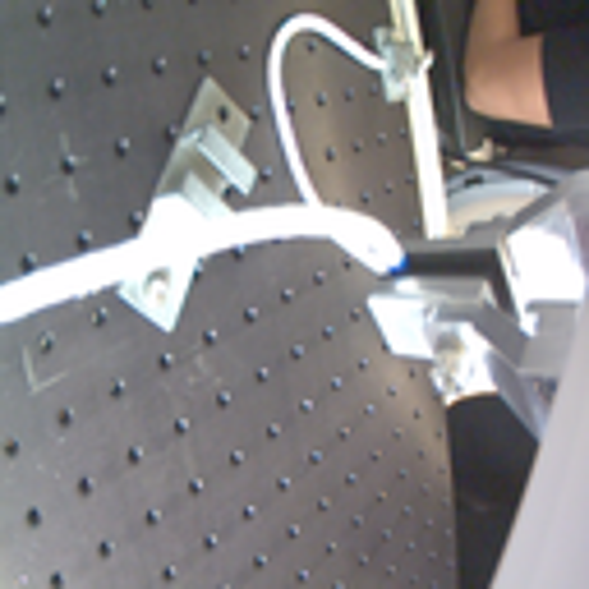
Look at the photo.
### Camera-to-pixel (352, 545) range?
0.301m or so.

### What's the straight distance from pixel (282, 430) over to pixel (98, 236)?
I get 0.124m.

### What depth would a depth sensor at the camera report for pixel (375, 34)?
Maybe 0.307m.

### Along the viewing direction, how far away is pixel (98, 236)?
0.193m from the camera.

### Please tell me the depth of pixel (121, 227) as seen from the camera.
The camera is 0.200m from pixel (121, 227).

